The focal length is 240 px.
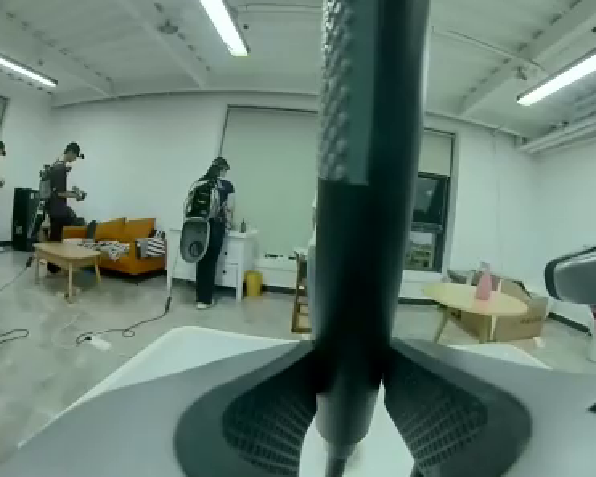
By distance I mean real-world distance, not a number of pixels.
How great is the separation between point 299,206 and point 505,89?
2.937m

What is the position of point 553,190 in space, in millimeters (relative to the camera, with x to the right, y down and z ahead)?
(3619, -671, 2273)

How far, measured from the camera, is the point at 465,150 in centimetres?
279.2

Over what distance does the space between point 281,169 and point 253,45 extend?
5.072 ft

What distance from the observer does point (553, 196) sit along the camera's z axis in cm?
227.3

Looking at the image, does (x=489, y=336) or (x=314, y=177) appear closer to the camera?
(x=489, y=336)

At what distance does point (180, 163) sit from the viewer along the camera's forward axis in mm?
3237

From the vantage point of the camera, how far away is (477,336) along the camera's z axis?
202.5 centimetres

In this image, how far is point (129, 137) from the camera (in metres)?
3.255

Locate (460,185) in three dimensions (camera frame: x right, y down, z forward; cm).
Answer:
(222.8, -73.6, 283.3)

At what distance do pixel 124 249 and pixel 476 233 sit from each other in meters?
4.622

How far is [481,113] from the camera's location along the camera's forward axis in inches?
98.19

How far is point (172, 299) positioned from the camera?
2485 millimetres

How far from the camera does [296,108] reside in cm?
308.6

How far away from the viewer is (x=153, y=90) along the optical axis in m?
3.005

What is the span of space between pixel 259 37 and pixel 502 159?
363.7 centimetres

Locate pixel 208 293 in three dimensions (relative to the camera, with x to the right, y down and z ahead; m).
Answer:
(-0.915, 0.550, 2.430)

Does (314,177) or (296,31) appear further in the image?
(314,177)

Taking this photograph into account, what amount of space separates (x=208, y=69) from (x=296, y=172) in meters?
1.840

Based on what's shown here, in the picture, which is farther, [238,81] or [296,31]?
[238,81]

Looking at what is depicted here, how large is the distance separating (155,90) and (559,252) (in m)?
6.165
